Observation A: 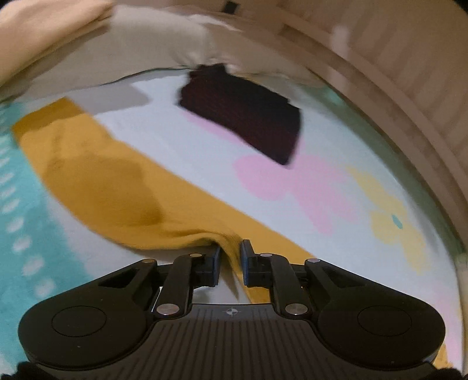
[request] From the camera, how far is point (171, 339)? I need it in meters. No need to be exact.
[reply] 0.05 m
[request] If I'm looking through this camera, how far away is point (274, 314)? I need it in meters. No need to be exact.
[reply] 0.06 m
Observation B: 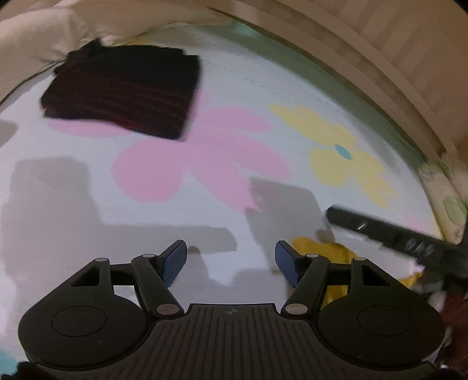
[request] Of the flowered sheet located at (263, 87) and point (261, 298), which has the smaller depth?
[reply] point (261, 298)
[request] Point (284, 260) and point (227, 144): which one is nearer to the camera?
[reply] point (284, 260)
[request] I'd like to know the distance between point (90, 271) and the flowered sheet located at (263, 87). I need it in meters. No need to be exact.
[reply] 0.42 m
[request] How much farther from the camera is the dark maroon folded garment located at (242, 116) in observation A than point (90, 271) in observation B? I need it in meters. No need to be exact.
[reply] 0.21 m
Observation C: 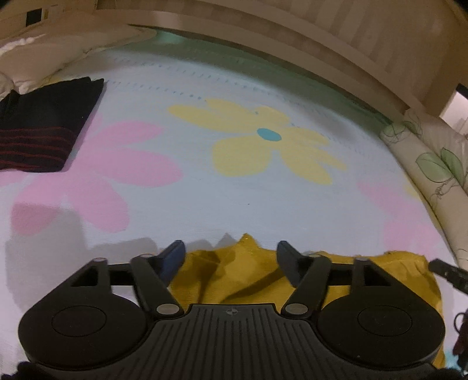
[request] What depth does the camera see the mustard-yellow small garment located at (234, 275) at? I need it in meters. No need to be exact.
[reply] 0.16 m
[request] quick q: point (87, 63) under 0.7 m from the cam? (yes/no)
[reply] yes
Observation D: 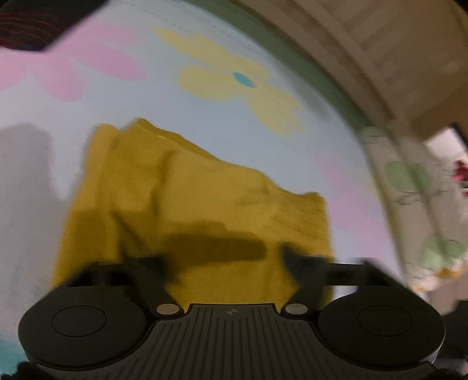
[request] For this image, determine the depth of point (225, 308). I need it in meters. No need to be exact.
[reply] 0.06 m
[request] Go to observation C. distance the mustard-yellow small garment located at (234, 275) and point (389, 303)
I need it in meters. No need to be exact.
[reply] 0.12 m
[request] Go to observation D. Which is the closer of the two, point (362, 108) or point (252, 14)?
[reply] point (252, 14)
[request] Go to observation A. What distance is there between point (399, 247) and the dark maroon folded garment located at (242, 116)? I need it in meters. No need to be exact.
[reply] 0.35 m
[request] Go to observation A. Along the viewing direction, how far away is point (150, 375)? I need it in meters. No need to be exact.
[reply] 0.03 m
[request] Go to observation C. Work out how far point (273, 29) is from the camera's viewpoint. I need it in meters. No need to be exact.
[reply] 0.67 m
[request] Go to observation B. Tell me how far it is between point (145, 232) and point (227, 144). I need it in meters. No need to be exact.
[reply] 0.14 m
